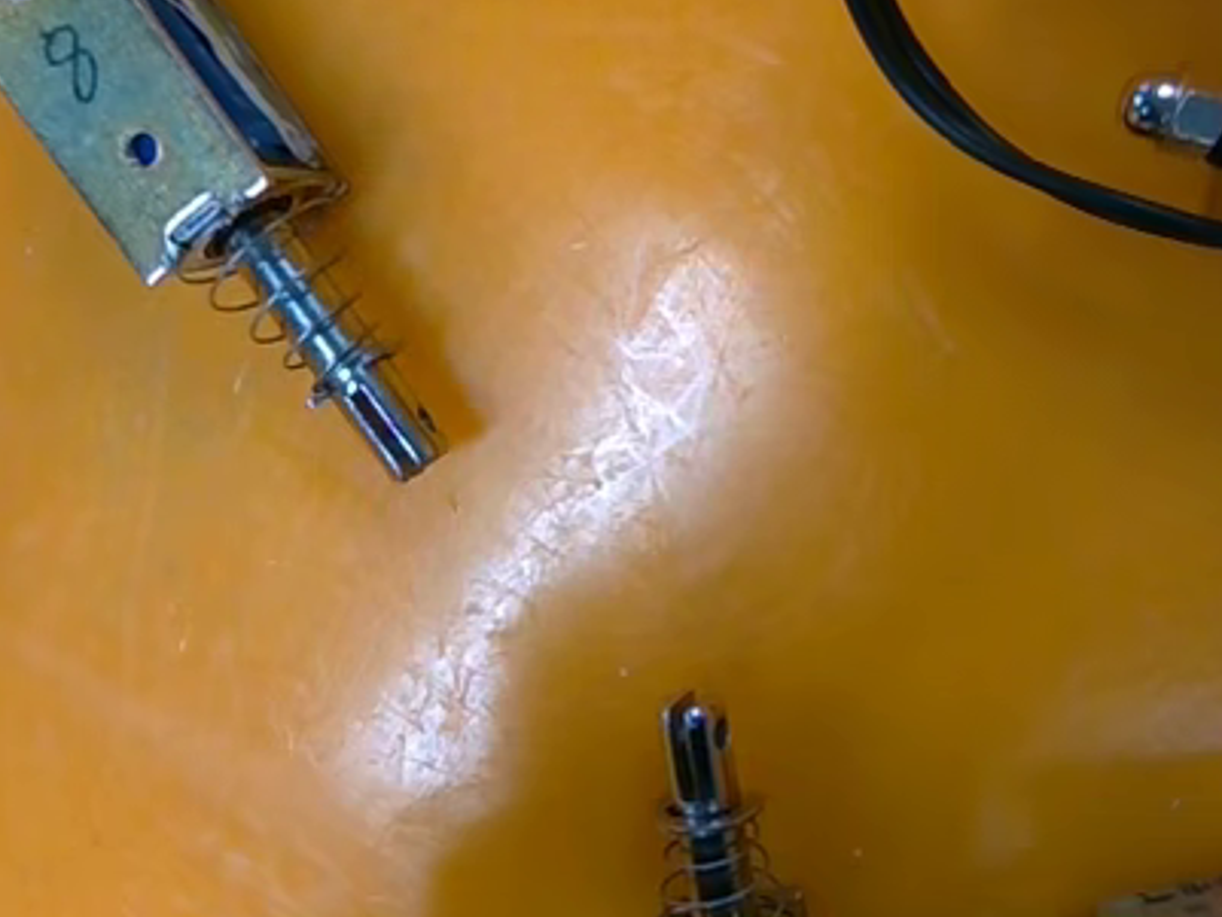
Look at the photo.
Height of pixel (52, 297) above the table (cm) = 0.0
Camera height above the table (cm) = 10.2
